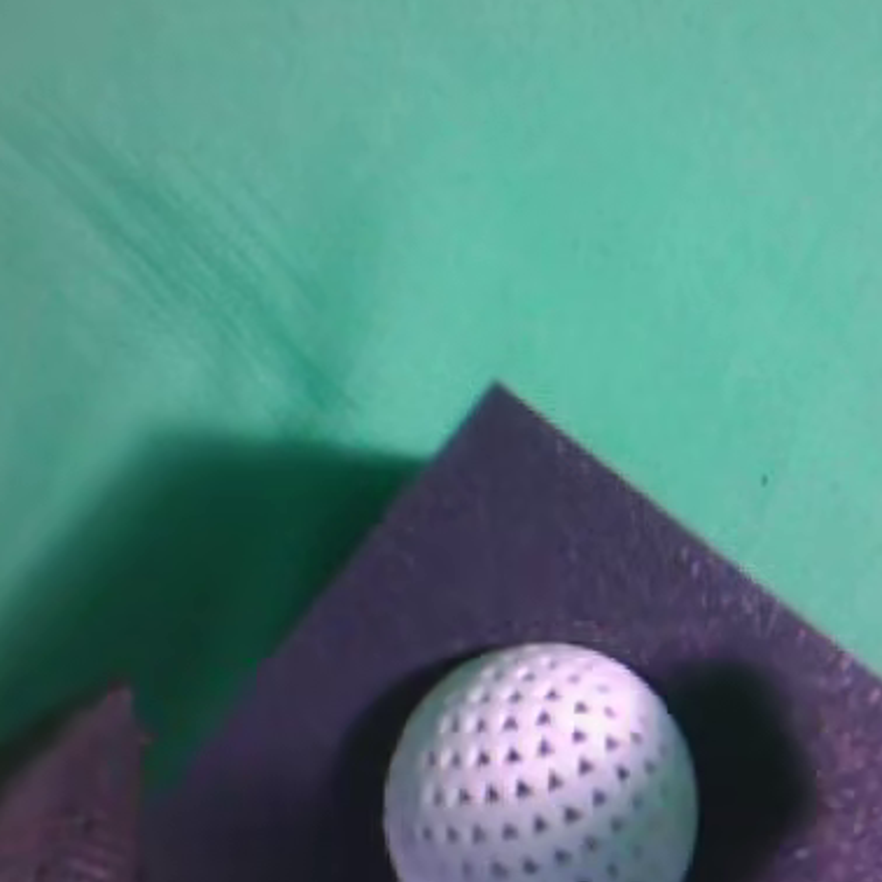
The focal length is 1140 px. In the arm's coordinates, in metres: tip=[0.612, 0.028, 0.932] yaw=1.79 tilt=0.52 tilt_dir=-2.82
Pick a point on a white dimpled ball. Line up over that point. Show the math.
White dimpled ball: pixel (537, 808)
Going straight down, the gripper lands at: (558, 644)
Error right in the picture ≈ -0.003 m
Error up in the picture ≈ -0.019 m
Picture right, in the arm's axes = (cos(yaw), sin(yaw)) = (cos(1.79), sin(1.79)) = (-0.217, 0.976)
Picture up, in the arm's axes = (-sin(yaw), cos(yaw)) = (-0.976, -0.217)
Move = error right × picture right + error up × picture up = -0.003 × (-0.217, 0.976) + (-0.019) × (-0.976, -0.217) = (0.019, 0.001) m
Target = tip + move = (0.612, 0.028) + (0.019, 0.001) = (0.631, 0.029) m
Length of the move = √(0.019² + 0.001²) = 0.019 m
Lined up already (within 0.02 m)? 0.019 < 0.02, so yes
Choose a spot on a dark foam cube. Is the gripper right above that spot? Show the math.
Dark foam cube: pixel (789, 659)
Going straight down, the gripper lands at: (558, 644)
Error right in the picture ≈ 0.030 m
Error up in the picture ≈ -0.003 m
Picture right, in the arm's axes = (cos(yaw), sin(yaw)) = (cos(1.79), sin(1.79)) = (-0.217, 0.976)
Picture up, in the arm's axes = (-sin(yaw), cos(yaw)) = (-0.976, -0.217)
Move = error right × picture right + error up × picture up = 0.030 × (-0.217, 0.976) + (-0.003) × (-0.976, -0.217) = (-0.004, 0.030) m
Target = tip + move = (0.612, 0.028) + (-0.004, 0.030) = (0.608, 0.058) m
Length of the move = √((-0.004)² + 0.030²) = 0.030 m
Lined up (within 0.02 m)? 0.030 ≥ 0.02, so no
